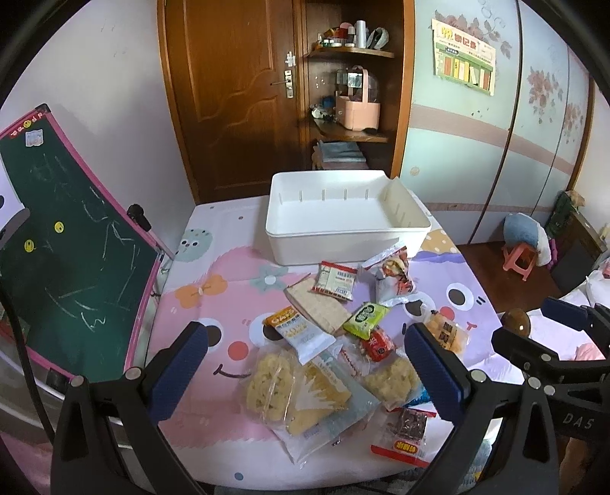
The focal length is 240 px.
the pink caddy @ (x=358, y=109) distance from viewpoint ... 0.911 m
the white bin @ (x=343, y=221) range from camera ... 0.553 m
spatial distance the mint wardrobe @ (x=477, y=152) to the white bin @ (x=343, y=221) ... 1.031 m
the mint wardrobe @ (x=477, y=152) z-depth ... 0.910 m
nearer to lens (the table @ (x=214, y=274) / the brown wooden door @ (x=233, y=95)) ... The table
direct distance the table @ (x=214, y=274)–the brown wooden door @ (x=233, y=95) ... 1.320 m
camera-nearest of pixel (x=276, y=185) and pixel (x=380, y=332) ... Pixel (x=380, y=332)
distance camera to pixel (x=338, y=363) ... 0.286 m
